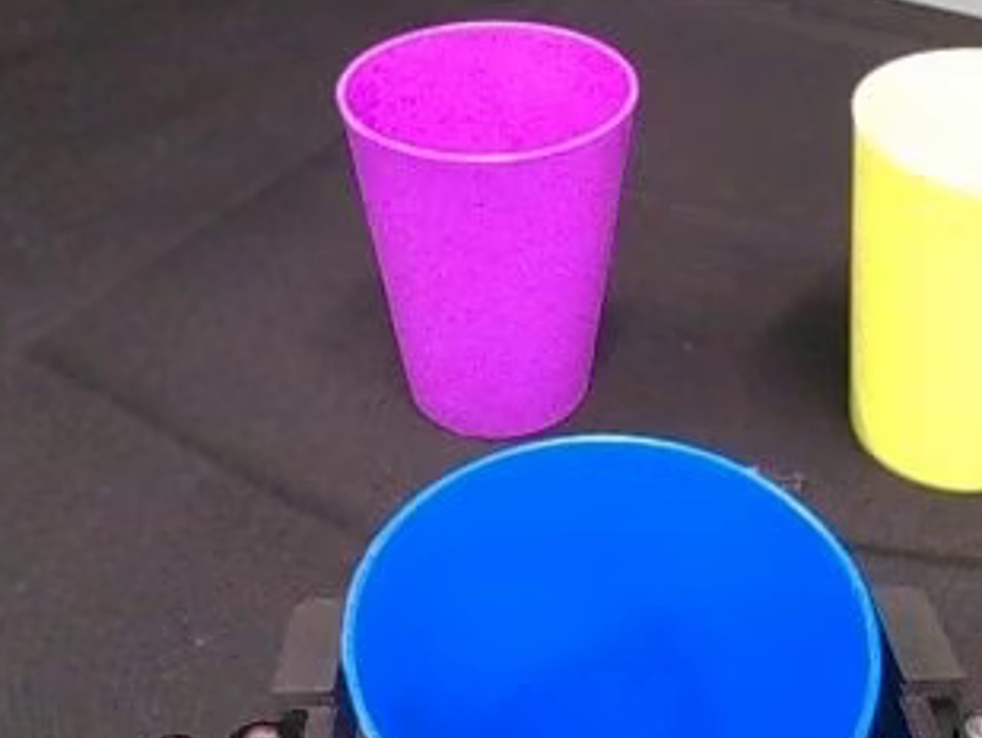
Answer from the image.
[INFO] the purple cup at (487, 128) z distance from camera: 30.3 centimeters.
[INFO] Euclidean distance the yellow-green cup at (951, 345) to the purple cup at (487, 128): 11.8 centimeters.
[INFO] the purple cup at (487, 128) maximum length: 9.6 centimeters.
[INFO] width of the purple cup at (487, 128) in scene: 5.2 centimeters.
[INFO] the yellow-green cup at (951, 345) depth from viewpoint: 25.2 centimeters.
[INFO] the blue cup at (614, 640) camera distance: 18.5 centimeters.
